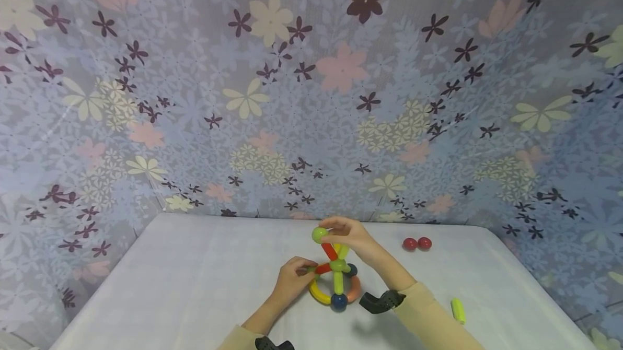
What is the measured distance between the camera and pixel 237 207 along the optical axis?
74.8 cm

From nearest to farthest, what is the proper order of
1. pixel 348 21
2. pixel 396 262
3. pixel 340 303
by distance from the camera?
pixel 348 21 → pixel 396 262 → pixel 340 303

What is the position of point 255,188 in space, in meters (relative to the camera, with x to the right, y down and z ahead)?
(-0.153, 0.040, 0.678)

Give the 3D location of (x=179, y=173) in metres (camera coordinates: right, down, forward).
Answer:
(-0.352, -0.004, 0.652)

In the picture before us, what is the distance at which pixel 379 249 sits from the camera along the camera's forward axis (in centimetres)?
46.1

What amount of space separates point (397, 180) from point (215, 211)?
21.08 inches

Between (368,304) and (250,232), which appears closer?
(368,304)

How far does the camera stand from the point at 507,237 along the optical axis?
74.1 cm

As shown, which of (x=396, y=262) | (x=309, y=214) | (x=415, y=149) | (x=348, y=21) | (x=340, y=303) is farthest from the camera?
(x=309, y=214)

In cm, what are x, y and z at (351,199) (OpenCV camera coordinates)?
(11.1, 7.4, 70.6)

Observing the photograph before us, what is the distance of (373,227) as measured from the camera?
772mm

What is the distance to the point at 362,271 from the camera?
0.66 meters

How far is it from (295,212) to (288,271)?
0.25 meters

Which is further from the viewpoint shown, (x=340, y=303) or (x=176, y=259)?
(x=176, y=259)

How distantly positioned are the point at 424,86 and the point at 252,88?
0.33m

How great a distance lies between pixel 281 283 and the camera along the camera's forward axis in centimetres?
50.8

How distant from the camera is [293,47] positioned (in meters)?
0.43

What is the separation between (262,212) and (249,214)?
0.05 meters

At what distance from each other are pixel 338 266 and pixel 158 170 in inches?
20.69

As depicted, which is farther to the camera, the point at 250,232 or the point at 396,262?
the point at 250,232

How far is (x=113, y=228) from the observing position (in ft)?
1.87

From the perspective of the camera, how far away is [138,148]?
0.59 metres

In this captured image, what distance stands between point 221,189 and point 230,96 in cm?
29.8
